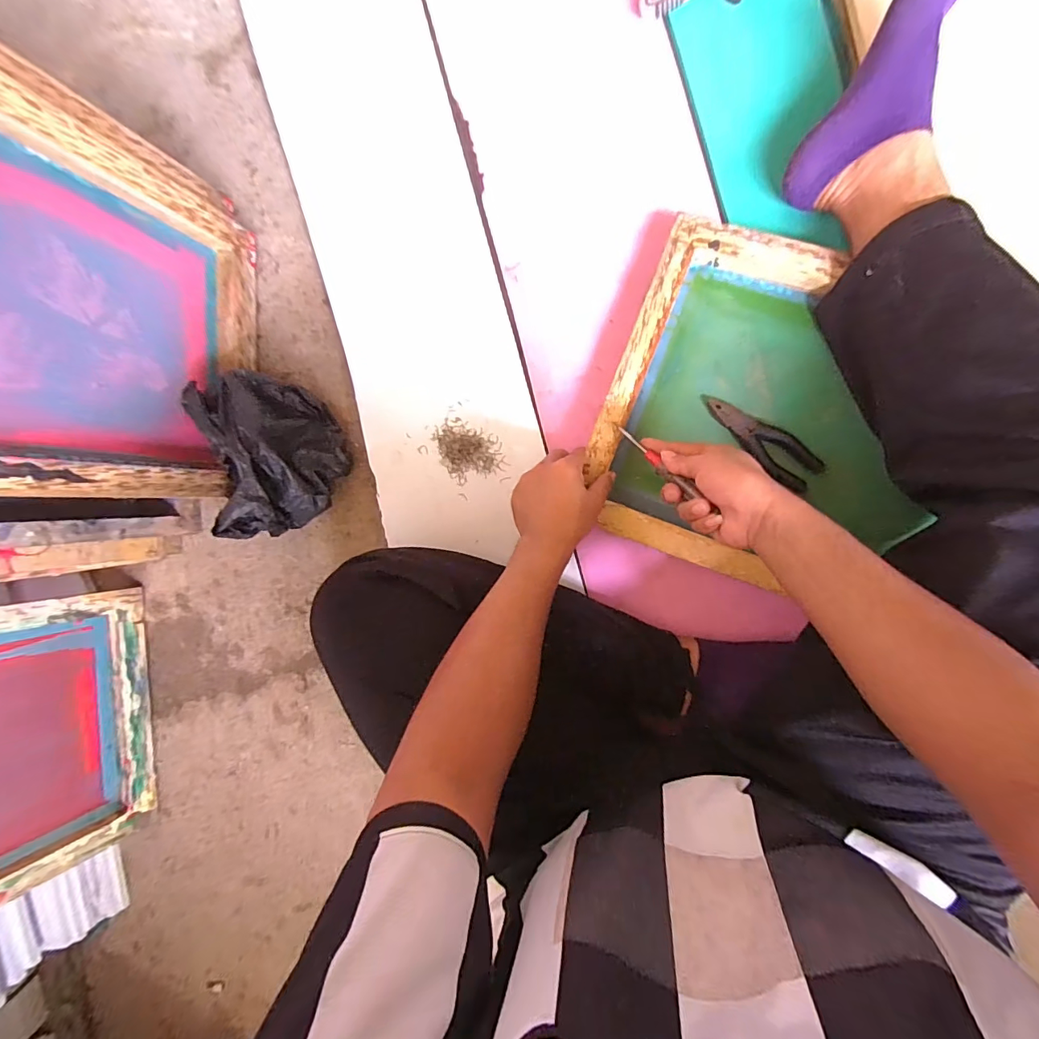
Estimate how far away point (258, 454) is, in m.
0.536
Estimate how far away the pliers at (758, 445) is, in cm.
54.6
